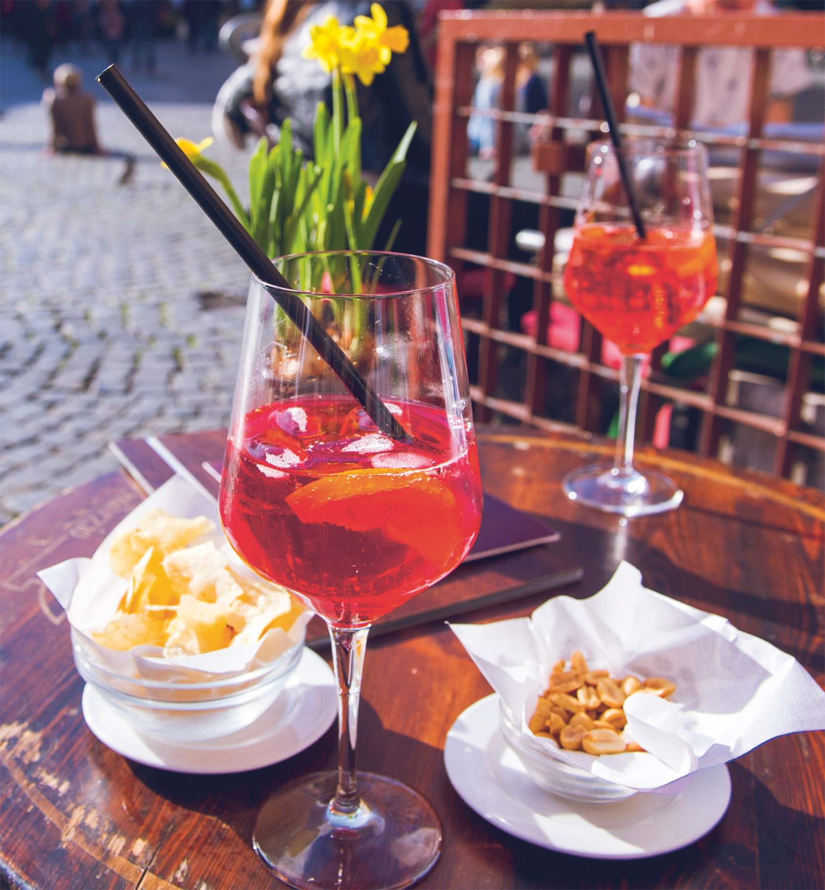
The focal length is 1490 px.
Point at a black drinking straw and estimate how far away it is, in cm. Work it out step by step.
Pixel: (247, 249)
Edges: (105, 70), (401, 439)
Size in the image = sqrt((401 - 105)^2 + (439 - 70)^2) = 473 px
Physical size: about 18.6 cm
Depth = focal length * physical size / size in the image = 1490 * 18.6 / 473 = 58.6 cm
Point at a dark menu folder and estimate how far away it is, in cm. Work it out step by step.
Pixel: (459, 593)
Edges: (113, 451), (576, 580)
Size in the image = sqrt((576 - 113)^2 + (580 - 451)^2) = 481 px
Physical size: about 27.6 cm
Depth = focal length * physical size / size in the image = 1490 * 27.6 / 481 = 85.5 cm
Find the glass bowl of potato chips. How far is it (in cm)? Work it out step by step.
Pixel: (180, 622)
Edges: (108, 537), (255, 718)
Size in the image = sqrt((255 - 108)^2 + (718 - 537)^2) = 233 px
Physical size: about 10.7 cm
Depth = focal length * physical size / size in the image = 1490 * 10.7 / 233 = 68.4 cm
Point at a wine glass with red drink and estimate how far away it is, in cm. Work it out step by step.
Pixel: (640, 289)
Edges: (621, 513), (651, 142)
Size in the image = sqrt((651 - 621)^2 + (513 - 142)^2) = 372 px
Physical size: about 23.6 cm
Depth = focal length * physical size / size in the image = 1490 * 23.6 / 372 = 94.5 cm
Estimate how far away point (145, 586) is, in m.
0.695
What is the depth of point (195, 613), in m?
0.679
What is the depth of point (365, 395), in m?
0.584
